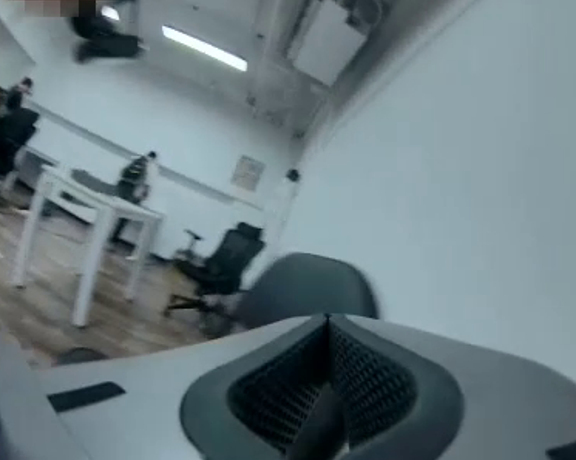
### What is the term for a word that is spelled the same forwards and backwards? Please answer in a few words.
A palindrome

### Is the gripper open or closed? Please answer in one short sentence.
The gripper appears to be closed, as its fingers meet at the tip.

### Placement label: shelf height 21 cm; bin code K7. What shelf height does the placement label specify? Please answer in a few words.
21 cm

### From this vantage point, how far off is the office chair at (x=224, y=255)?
254 cm or so.

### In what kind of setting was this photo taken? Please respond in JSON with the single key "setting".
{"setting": "indoor office or workspace"}

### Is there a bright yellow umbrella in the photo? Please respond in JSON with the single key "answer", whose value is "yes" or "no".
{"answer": "no"}

